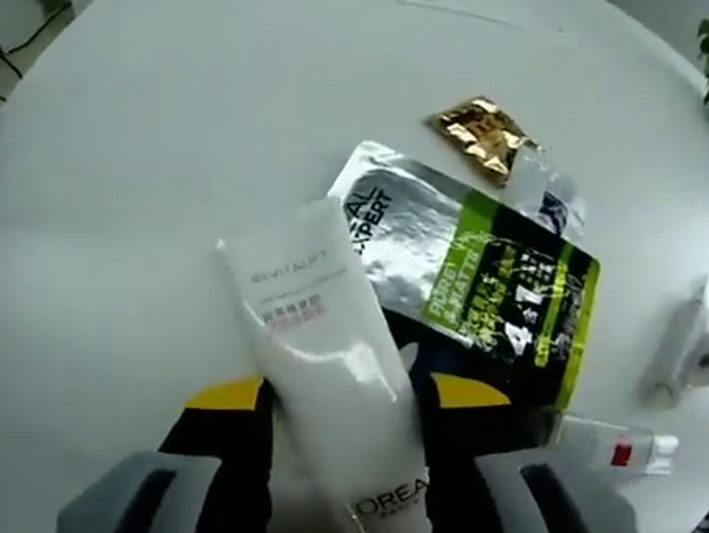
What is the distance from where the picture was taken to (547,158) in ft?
0.63

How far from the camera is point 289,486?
0.374 ft

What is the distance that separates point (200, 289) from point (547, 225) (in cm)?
18.8

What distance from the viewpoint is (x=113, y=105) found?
17.7cm

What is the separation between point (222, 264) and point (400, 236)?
0.08 m

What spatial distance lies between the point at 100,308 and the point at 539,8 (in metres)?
0.62

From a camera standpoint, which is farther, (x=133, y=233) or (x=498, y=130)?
(x=498, y=130)

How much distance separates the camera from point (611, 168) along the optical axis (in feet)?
0.67

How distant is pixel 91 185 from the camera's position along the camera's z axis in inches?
5.99

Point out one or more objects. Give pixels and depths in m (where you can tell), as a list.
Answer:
- red band [614,446]
- small gold packet [483,132]: 0.192 m
- white tube [325,372]: 0.106 m

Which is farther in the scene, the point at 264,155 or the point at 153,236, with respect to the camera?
the point at 264,155

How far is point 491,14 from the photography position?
0.922 ft

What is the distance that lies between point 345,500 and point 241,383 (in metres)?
0.06

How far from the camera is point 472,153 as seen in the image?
184 millimetres

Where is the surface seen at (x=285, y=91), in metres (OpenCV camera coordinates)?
(-0.045, -0.114, 0.191)

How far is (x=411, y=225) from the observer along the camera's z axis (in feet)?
0.52

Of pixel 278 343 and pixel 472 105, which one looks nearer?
pixel 278 343

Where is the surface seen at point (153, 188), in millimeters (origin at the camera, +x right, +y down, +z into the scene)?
(-112, -41, 156)
